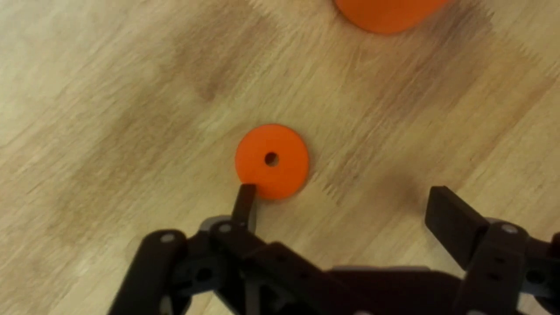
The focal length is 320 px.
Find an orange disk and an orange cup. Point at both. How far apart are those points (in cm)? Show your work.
Orange disk: at (271, 154), depth ≈ 16.3 cm
Orange cup: at (383, 16), depth ≈ 14.9 cm
Gap in the image plane ≈ 8.3 cm
Depth gap = 16.3 − 14.9 = 1.4 cm
Total distance = √(gap in the image plane² + depth gap²) = √(8.3² + 1.4²) = 8.4 cm
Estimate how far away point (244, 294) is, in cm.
10.4
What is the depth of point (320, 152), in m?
0.168
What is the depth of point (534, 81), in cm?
17.4
